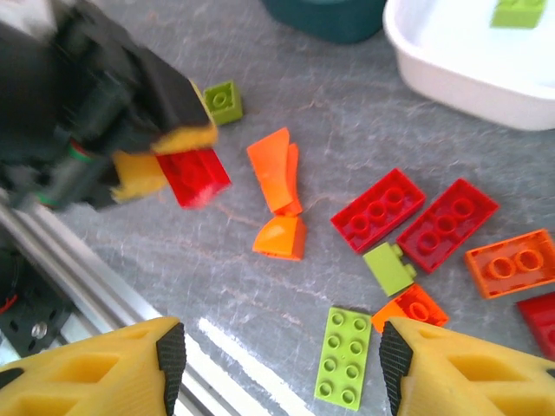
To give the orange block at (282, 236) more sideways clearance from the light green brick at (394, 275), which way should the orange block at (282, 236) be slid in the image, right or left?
Left
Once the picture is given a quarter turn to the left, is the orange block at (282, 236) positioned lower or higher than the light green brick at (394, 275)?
Lower
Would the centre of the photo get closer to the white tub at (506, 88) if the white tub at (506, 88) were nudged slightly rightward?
No
